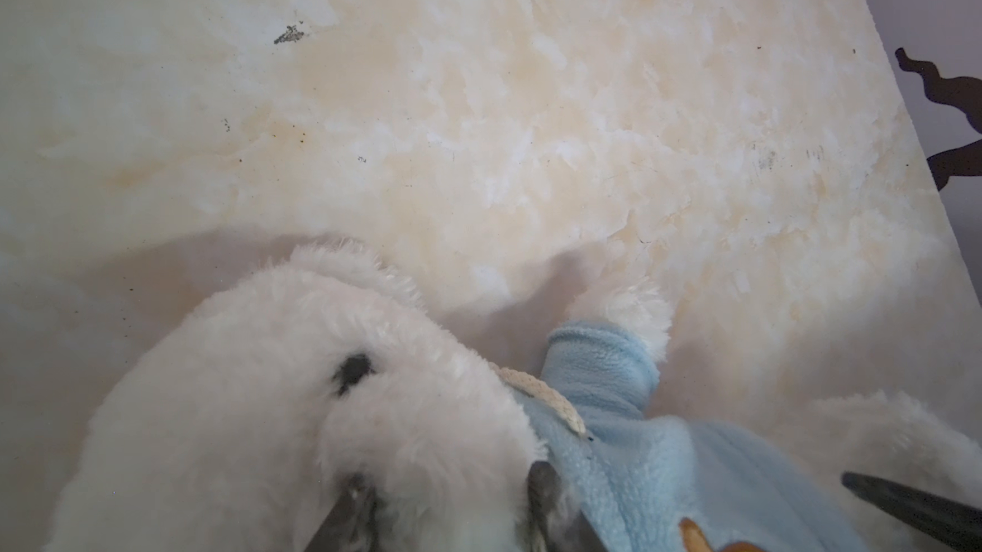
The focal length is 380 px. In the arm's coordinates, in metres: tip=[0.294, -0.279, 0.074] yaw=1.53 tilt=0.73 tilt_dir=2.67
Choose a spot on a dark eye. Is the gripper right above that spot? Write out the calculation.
Dark eye: pixel (354, 368)
Where the gripper would land: (448, 491)
Gap right in the picture ≈ -0.023 m
Gap up in the picture ≈ 0.029 m
Picture right, in the arm's axes = (cos(yaw), sin(yaw)) = (cos(1.53), sin(1.53)) = (0.041, 0.999)
Picture up, in the arm's axes = (-sin(yaw), cos(yaw)) = (-0.999, 0.041)
Move = gap right × picture right + gap up × picture up = -0.023 × (0.041, 0.999) + 0.029 × (-0.999, 0.041) = (-0.030, -0.022) m
Goal = tip + move = (0.294, -0.279) + (-0.030, -0.022) = (0.264, -0.301) m
Length of the move = √((-0.030)² + (-0.022)²) = 0.037 m
Lined up (within 0.02 m)? 0.037 ≥ 0.02, so no
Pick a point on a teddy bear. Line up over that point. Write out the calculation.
Teddy bear: pixel (306, 387)
Where the gripper would land: (448, 491)
Gap right in the picture ≈ -0.034 m
Gap up in the picture ≈ 0.025 m
Picture right, in the arm's axes = (cos(yaw), sin(yaw)) = (cos(1.53), sin(1.53)) = (0.041, 0.999)
Picture up, in the arm's axes = (-sin(yaw), cos(yaw)) = (-0.999, 0.041)
Move = gap right × picture right + gap up × picture up = -0.034 × (0.041, 0.999) + 0.025 × (-0.999, 0.041) = (-0.026, -0.033) m
Goal = tip + move = (0.294, -0.279) + (-0.026, -0.033) = (0.268, -0.312) m
Length of the move = √((-0.026)² + (-0.033)²) = 0.042 m
Lined up before moving (within 0.02 m)? 0.042 ≥ 0.02, so no
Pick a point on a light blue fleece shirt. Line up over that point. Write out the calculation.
Light blue fleece shirt: pixel (667, 478)
Where the gripper would land: (448, 491)
Gap right in the picture ≈ 0.062 m
Gap up in the picture ≈ -0.001 m
Picture right, in the arm's axes = (cos(yaw), sin(yaw)) = (cos(1.53), sin(1.53)) = (0.041, 0.999)
Picture up, in the arm's axes = (-sin(yaw), cos(yaw)) = (-0.999, 0.041)
Move = gap right × picture right + gap up × picture up = 0.062 × (0.041, 0.999) + (-0.001) × (-0.999, 0.041) = (0.004, 0.062) m
Goal = tip + move = (0.294, -0.279) + (0.004, 0.062) = (0.298, -0.217) m
Length of the move = √(0.004² + 0.062²) = 0.062 m
Lined up before moving (within 0.02 m)? 0.062 ≥ 0.02, so no
